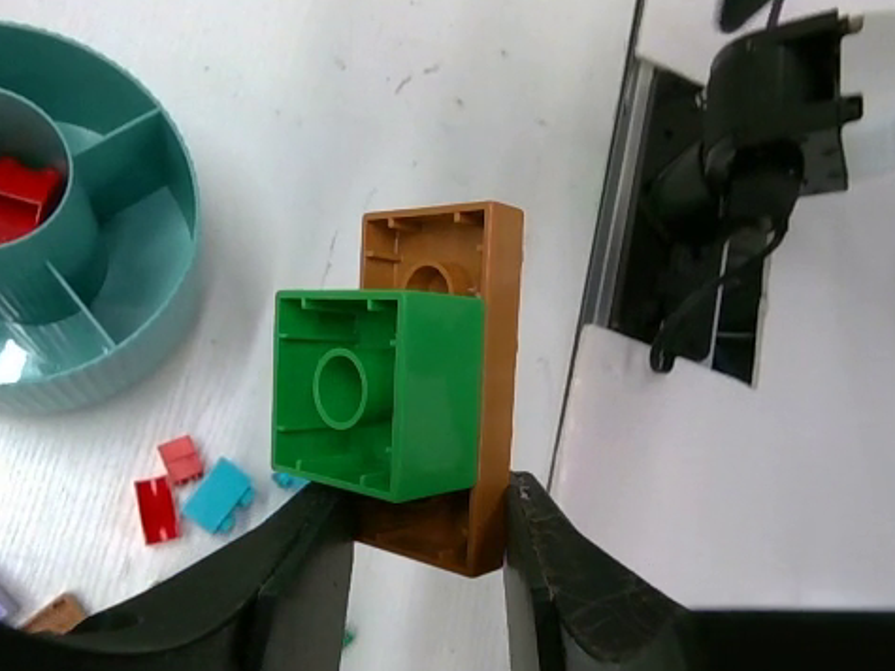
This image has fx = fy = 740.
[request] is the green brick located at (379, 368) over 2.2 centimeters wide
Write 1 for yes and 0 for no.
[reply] 1
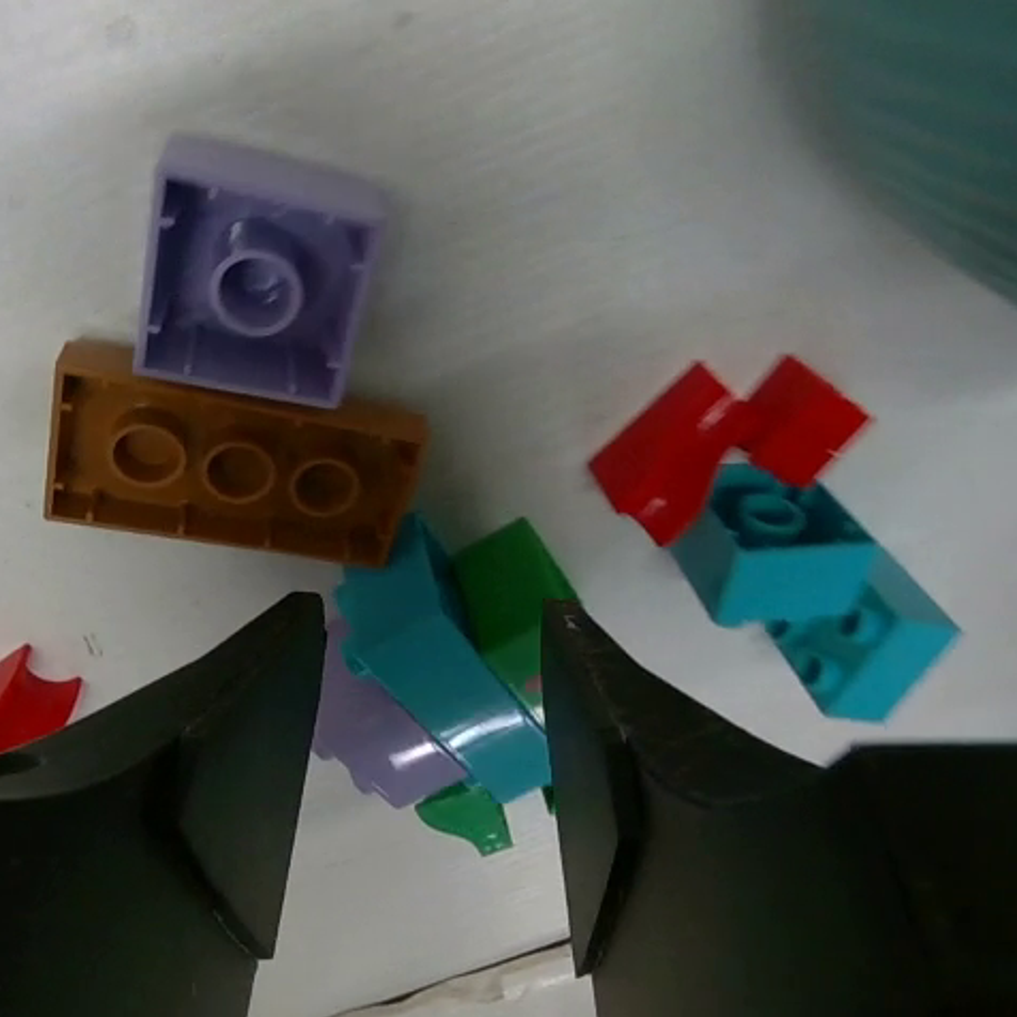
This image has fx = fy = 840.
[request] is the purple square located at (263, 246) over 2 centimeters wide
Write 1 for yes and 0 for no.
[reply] 1
